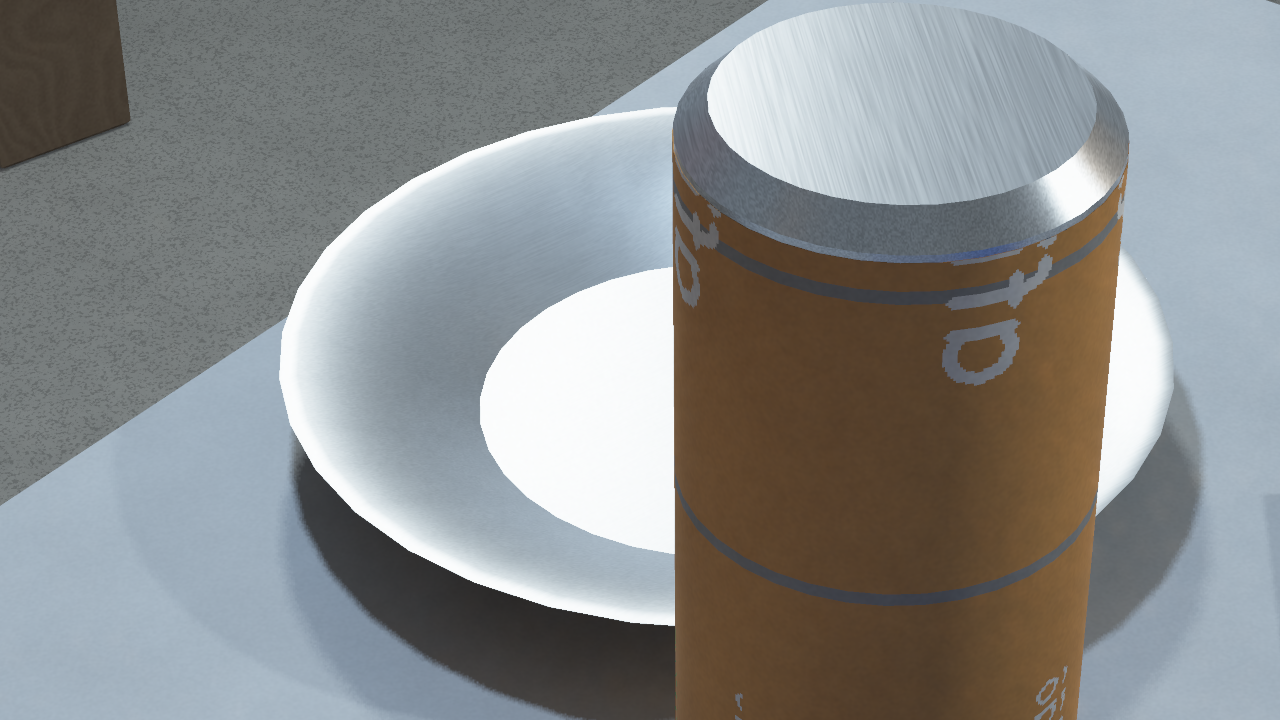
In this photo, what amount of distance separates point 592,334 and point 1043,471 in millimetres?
190

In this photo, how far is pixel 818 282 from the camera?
0.356m

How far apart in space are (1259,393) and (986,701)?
0.171m

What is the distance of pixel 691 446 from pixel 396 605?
0.423ft

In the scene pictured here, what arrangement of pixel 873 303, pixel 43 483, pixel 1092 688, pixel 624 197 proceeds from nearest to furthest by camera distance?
pixel 873 303
pixel 1092 688
pixel 43 483
pixel 624 197

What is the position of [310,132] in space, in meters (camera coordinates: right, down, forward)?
(-0.230, -0.159, 2.232)

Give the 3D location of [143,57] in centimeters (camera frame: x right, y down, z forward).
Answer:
(-35.9, -21.9, 231.8)

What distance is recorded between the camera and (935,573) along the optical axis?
378 mm

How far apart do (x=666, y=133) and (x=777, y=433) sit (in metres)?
0.223

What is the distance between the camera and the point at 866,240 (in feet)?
1.155

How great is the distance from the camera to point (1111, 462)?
0.506 m

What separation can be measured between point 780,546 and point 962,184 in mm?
52

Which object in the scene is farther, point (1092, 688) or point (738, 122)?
point (1092, 688)

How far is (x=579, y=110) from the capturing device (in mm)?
2252

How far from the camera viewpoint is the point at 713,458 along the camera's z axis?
0.382 m

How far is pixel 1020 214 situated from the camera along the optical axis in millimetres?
354

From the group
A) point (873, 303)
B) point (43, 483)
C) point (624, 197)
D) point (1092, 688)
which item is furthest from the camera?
point (624, 197)

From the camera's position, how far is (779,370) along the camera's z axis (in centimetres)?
36.6

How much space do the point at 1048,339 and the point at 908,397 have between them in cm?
1.7

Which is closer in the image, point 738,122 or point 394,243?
point 738,122

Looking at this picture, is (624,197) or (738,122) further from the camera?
(624,197)

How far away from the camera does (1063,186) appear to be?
0.358 m

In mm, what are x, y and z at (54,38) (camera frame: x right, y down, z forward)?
(-396, -218, 2168)
